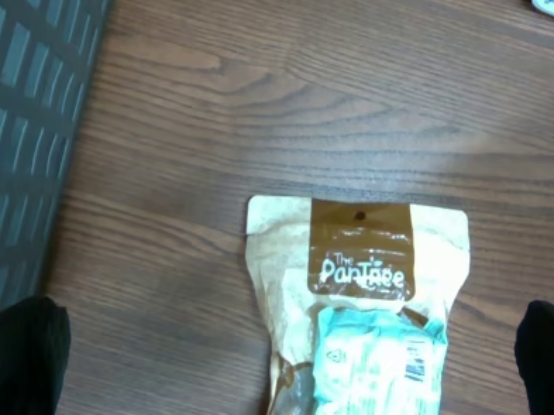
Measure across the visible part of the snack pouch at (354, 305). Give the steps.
Real span ≈ 12.9 cm
Opposite edges: (258, 305), (451, 305)
Apparent span = 451 - 258 = 193 px
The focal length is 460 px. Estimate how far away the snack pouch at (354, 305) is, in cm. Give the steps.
Depth = focal length · real span / apparent span = 460 · 12.9 / 193 = 30.7 cm
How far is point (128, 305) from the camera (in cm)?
32.1
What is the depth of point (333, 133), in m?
0.342
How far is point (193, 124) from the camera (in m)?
0.337
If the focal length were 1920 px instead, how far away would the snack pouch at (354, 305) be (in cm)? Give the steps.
Depth = focal length · real span / apparent span = 1920 · 12.9 / 193 = 128.3 cm
